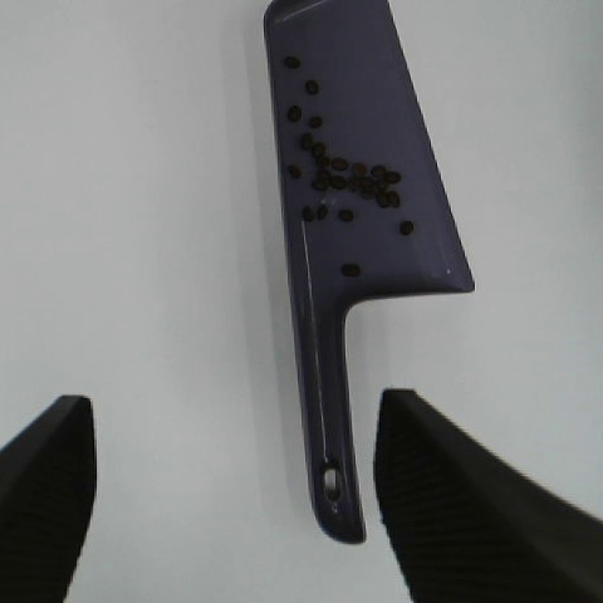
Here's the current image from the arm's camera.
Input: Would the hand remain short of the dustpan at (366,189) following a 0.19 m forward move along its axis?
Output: Yep.
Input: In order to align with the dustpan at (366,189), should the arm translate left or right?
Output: Right.
